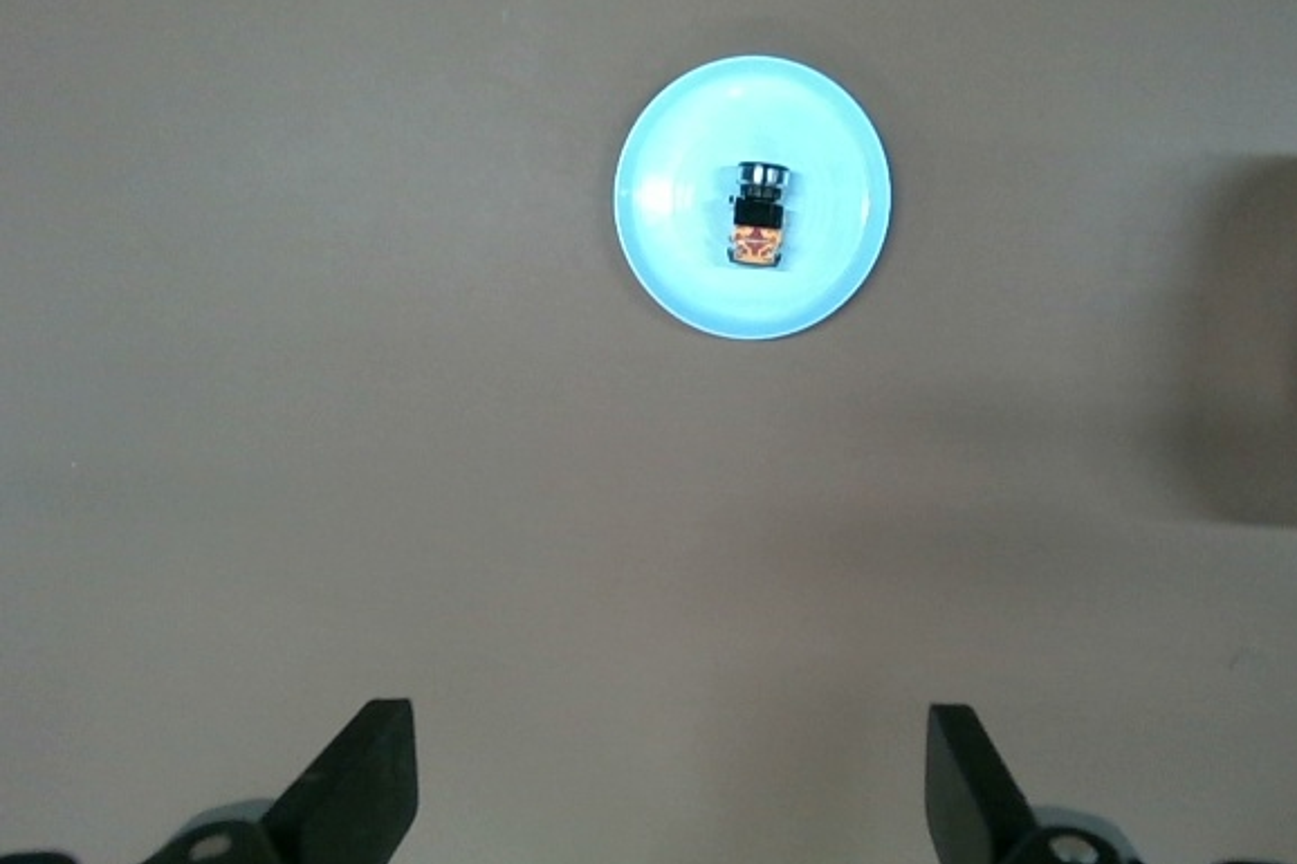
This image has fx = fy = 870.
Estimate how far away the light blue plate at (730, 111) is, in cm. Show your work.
Actual size ~ 18.4 cm
Edge pixels: (752, 57), (752, 337)
Size in the image = 337 - 57 = 280 px
Distance = focal length * actual size / size in the image = 870 * 18.4 / 280 = 57.2 cm
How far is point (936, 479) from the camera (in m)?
0.626
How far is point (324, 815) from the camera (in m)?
0.117
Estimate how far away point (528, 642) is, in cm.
65.8
